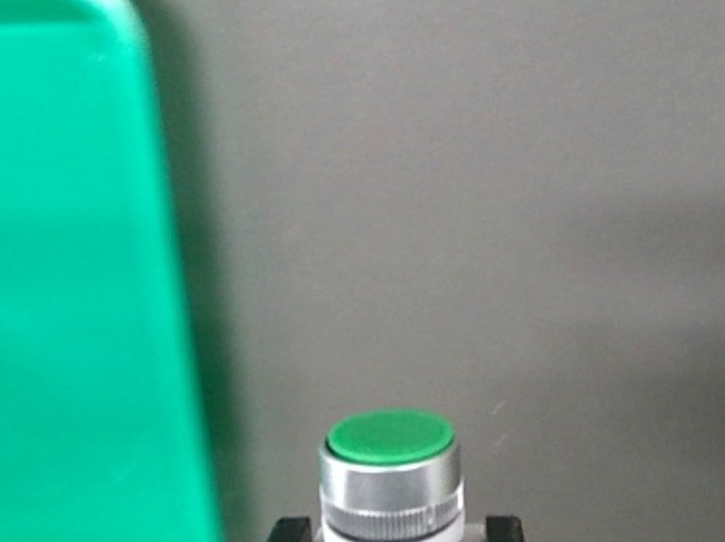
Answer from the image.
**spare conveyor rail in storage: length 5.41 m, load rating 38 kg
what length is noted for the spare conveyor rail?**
5.41 m

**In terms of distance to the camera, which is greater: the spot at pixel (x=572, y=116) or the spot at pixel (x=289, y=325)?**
the spot at pixel (x=289, y=325)

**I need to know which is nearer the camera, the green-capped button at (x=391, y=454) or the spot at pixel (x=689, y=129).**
the green-capped button at (x=391, y=454)

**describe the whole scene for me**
A plain grey surface fills most of the view, with a few faint marks and soft shadows. A large, smooth green object with a rounded corner runs down the left side. At the bottom, a round green-topped piece with a silver metal ring sits between two small dark tips.

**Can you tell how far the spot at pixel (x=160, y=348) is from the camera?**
around 37 cm

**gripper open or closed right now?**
It looks open, with the two dark tips at the bottom edge set apart.

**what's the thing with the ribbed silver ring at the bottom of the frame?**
It looks like a push button with a round green top.

